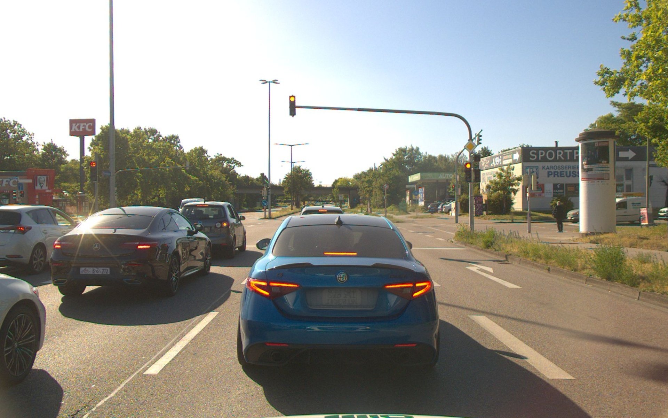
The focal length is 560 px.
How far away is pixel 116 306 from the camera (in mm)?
8468

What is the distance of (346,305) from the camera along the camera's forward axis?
458cm

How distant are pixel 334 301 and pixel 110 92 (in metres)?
23.9

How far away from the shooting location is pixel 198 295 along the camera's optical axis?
31.0 feet

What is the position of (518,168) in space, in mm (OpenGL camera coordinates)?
(18022, 3553, -56657)

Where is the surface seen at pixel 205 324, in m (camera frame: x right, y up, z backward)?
(-1.72, -1.44, -7.18)

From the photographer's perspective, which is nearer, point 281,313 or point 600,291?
point 281,313

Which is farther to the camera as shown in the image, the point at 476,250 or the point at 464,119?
the point at 464,119

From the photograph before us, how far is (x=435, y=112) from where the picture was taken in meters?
24.8

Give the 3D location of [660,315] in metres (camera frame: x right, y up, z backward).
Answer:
(4.77, -1.55, -8.36)

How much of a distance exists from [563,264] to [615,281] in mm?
2837

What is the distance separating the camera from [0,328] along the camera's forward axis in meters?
4.40

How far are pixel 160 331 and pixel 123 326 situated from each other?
24.8 inches

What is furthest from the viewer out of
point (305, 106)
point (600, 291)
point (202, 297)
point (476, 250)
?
point (305, 106)

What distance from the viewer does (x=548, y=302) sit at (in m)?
9.32

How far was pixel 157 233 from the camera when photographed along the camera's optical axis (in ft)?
29.5

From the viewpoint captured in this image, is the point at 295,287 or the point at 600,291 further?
the point at 600,291

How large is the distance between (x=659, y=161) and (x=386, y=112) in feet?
36.9

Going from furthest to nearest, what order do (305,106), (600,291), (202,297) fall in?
1. (305,106)
2. (600,291)
3. (202,297)

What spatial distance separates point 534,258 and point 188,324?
10986 mm

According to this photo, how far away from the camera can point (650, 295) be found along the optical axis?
965 centimetres

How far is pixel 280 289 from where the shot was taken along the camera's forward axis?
15.3ft

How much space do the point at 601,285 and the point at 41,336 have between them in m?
10.2
